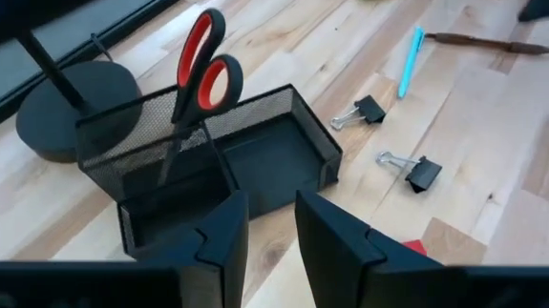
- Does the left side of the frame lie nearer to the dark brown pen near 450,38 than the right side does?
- No.
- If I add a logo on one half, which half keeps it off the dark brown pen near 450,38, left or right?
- Left.
